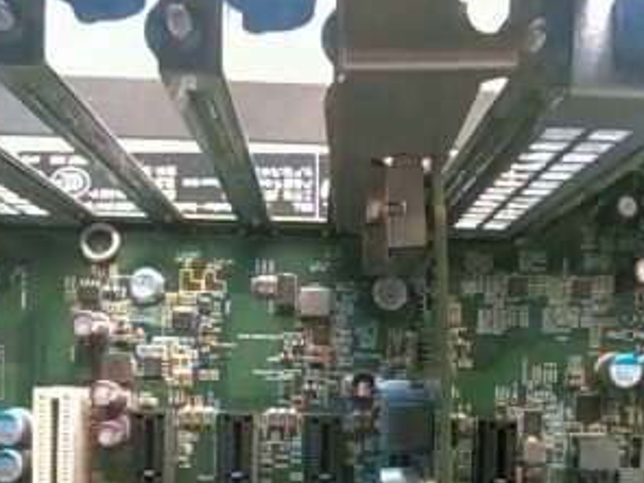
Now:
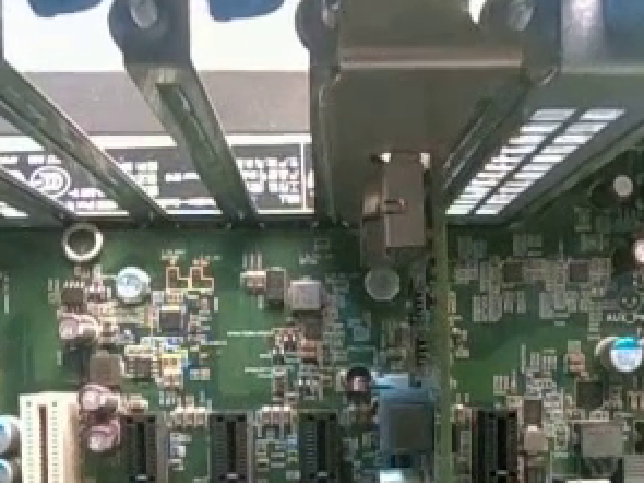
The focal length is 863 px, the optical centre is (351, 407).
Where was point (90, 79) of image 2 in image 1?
[118, 85]
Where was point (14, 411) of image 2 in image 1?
[26, 404]
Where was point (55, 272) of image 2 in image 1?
[72, 269]
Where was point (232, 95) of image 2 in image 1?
[254, 104]
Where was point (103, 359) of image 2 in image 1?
[115, 356]
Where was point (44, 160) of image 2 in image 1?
[66, 161]
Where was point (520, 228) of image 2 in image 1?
[526, 244]
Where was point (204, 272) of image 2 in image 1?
[217, 275]
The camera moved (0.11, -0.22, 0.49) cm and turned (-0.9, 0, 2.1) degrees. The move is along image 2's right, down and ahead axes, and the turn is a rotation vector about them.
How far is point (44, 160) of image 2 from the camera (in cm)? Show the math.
Same point in image 1: (66, 161)
Lens distortion: small
Without the rotation = (66, 161) rotated by (0.9, 0, -2.1) degrees = (56, 157)
Disparity in x = 56 - 44 = 12 px
Pixels from centre = 56 - 351 = -295 px
Depth = (focal length * move right - pixels from centre * move ahead) / disparity = (863 * 0.11 - (-295) * 0.49) / 12 = (94.93 - (-144.55)) / 12 = 239.48 / 12 = 20.0 cm
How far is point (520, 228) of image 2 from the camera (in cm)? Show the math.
Same point in image 1: (526, 244)
Lens distortion: small
Without the rotation = (526, 244) rotated by (0.9, 0, -2.1) degrees = (520, 224)
Disparity in y = 224 - 228 = -4 px, too small to triangulate
Depth ≈ 20.4 cm
